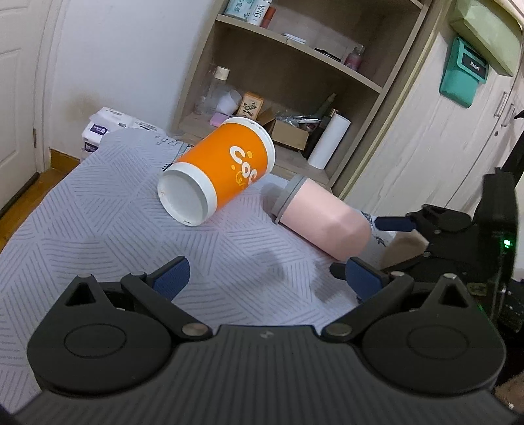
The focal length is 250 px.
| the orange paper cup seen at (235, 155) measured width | 64 mm |
